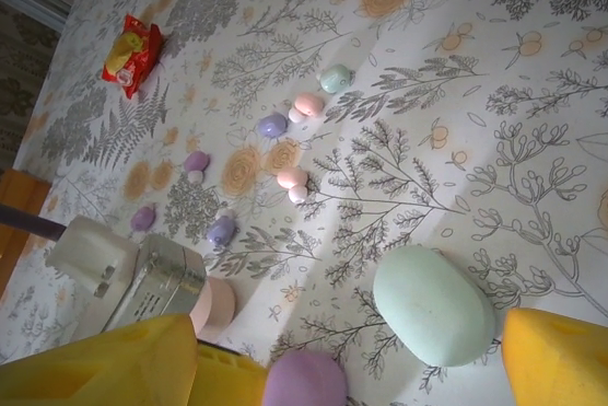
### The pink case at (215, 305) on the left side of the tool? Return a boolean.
true

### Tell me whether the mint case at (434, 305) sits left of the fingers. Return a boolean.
false

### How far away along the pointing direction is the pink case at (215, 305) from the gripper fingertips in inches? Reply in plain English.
The pink case at (215, 305): 5.5 in.

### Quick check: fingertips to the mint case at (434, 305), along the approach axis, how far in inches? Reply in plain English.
2.9 in along the approach axis.

